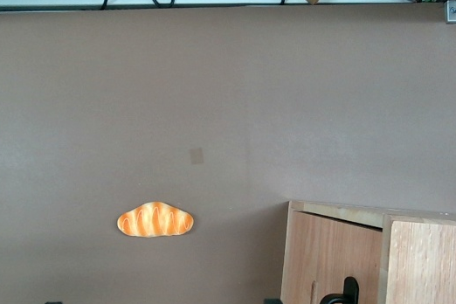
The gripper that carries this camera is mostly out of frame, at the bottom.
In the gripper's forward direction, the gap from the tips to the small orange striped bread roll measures 42.8 centimeters.
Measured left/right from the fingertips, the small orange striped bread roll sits 4.3 centimeters to the left.
